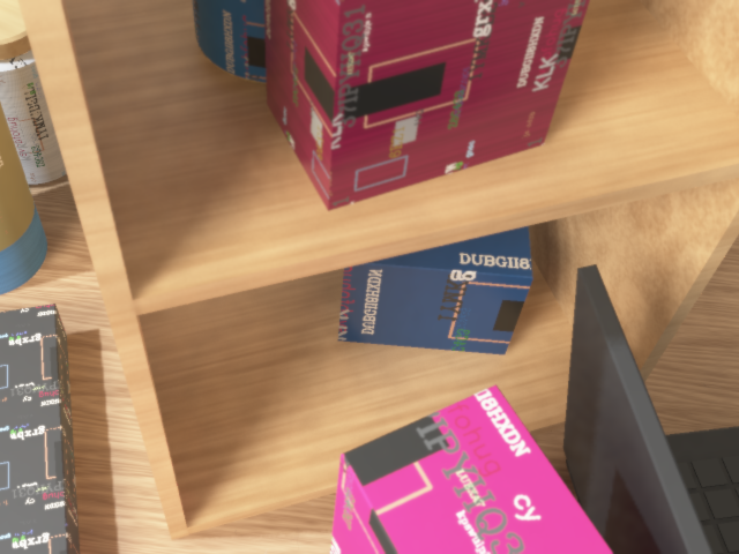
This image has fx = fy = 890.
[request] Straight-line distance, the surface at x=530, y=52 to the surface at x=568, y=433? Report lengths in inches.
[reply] 9.8
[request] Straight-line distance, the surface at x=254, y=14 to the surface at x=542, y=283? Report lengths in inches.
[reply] 12.6
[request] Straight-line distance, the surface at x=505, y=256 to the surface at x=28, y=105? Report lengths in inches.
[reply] 12.7
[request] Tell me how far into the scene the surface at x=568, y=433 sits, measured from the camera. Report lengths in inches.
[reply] 19.7
